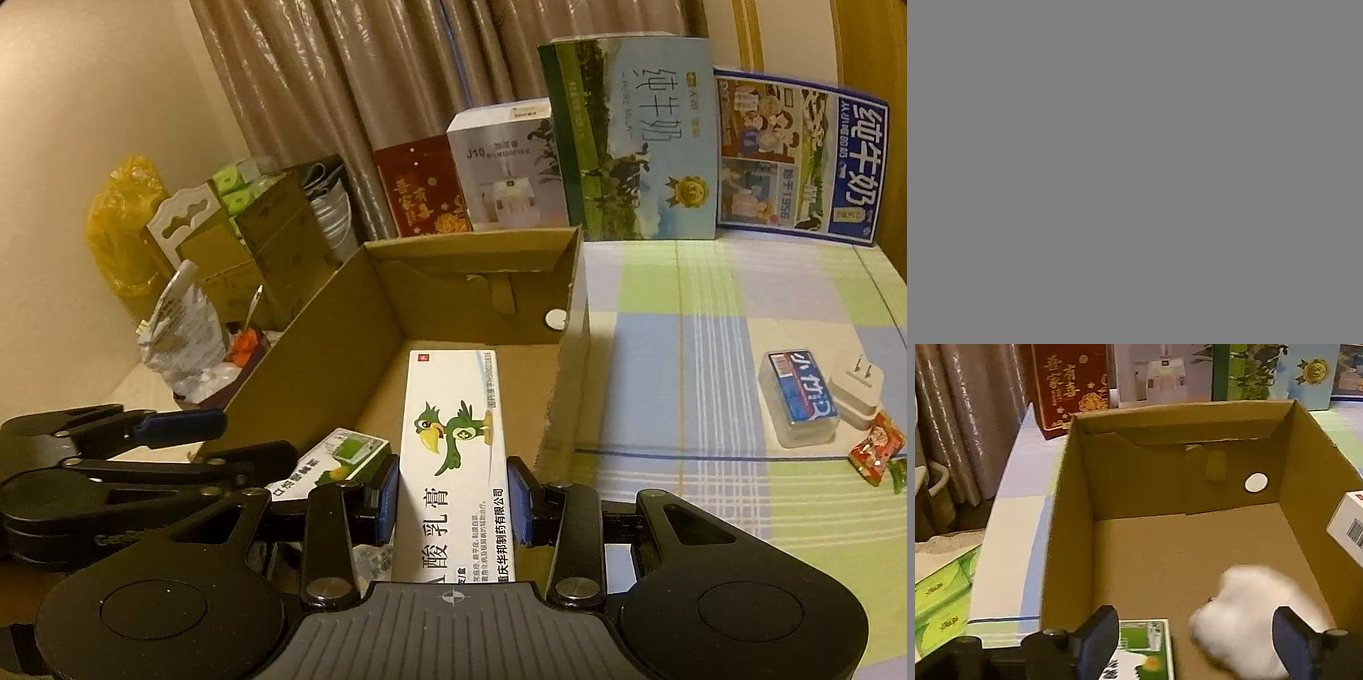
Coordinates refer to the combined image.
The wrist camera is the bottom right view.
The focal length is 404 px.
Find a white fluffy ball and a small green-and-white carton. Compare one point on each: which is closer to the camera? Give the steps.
White fluffy ball: pixel (1251, 633), depth ≈ 27.7 cm
Small green-and-white carton: pixel (1148, 670), depth ≈ 24.5 cm
Compare the depths: 24.5 < 27.7
Closer to the camera: small green-and-white carton
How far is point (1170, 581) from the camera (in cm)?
36.7
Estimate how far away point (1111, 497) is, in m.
0.407
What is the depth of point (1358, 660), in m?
0.084
